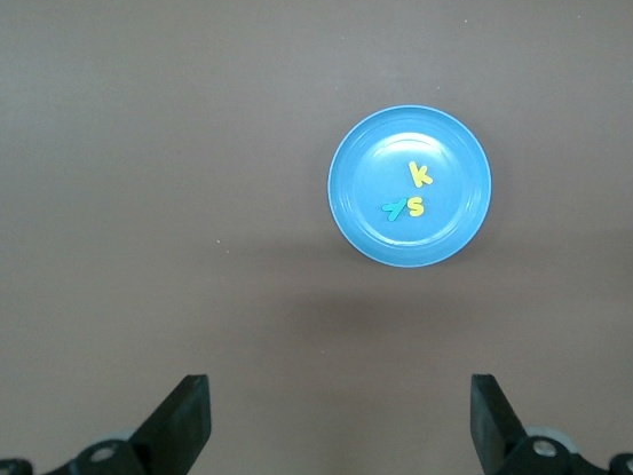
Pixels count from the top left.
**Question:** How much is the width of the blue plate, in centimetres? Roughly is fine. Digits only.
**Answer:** 20

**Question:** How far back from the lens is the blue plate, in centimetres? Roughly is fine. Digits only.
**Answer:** 55

